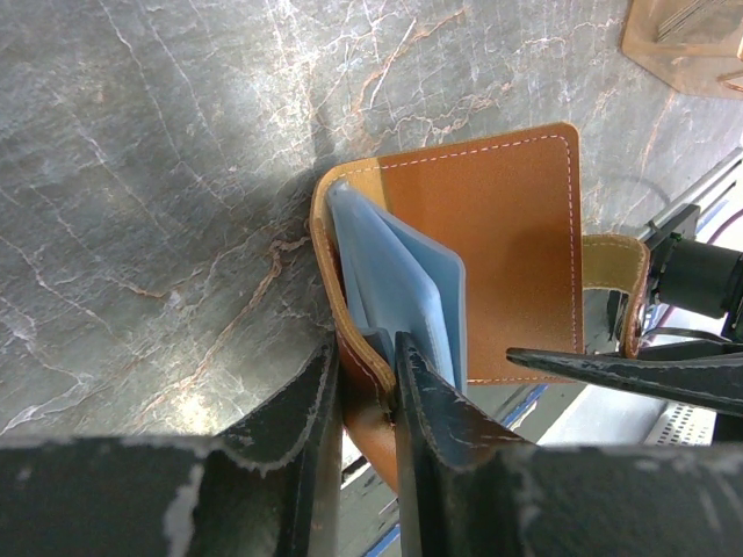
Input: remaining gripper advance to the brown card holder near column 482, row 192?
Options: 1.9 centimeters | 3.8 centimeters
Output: 3.8 centimeters
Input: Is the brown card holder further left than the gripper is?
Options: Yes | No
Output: No
